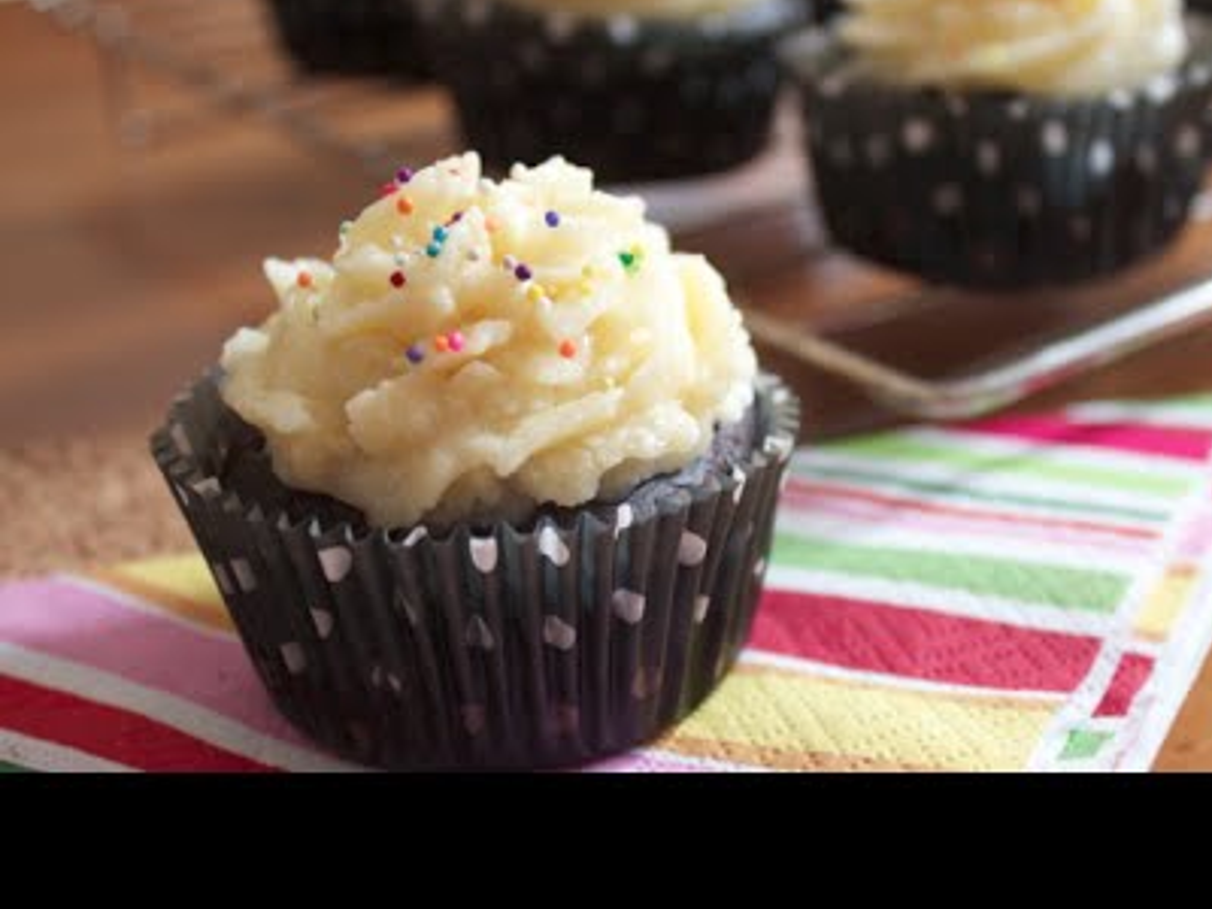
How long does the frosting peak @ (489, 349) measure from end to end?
5.8 centimeters
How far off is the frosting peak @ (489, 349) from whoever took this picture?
34.1 centimeters
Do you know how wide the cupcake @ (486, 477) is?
6.8 centimeters
